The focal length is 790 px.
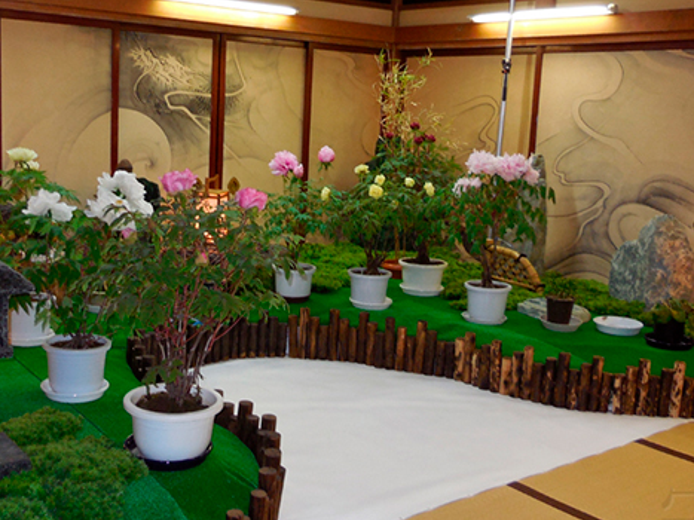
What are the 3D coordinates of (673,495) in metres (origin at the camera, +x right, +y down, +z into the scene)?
(1.49, 1.08, 3.75)

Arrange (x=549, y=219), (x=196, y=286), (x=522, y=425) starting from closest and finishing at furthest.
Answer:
(x=196, y=286) < (x=522, y=425) < (x=549, y=219)

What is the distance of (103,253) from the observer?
278cm

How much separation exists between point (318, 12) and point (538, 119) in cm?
245

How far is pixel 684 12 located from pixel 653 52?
399 mm

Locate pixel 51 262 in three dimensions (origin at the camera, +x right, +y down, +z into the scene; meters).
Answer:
(-1.29, 0.01, 3.38)

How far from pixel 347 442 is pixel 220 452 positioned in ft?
3.96

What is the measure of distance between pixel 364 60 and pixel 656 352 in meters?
4.75

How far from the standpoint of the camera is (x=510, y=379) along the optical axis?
4958mm

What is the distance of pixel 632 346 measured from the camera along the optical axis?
5.18 m

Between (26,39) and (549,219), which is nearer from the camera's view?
(26,39)

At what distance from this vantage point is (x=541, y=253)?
7.62 m

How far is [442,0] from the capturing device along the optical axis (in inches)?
321

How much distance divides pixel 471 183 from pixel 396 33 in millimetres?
3778

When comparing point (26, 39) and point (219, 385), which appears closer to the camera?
point (219, 385)

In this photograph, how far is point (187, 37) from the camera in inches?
286

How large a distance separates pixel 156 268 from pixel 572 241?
5.50m

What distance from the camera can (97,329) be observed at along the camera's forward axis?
11.0 ft

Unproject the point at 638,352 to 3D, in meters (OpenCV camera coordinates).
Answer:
(1.81, 0.58, 5.10)

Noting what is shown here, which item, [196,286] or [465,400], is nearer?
[196,286]

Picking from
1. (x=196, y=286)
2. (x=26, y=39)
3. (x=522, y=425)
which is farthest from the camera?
(x=26, y=39)

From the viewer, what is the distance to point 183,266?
8.85ft

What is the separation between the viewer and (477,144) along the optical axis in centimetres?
797
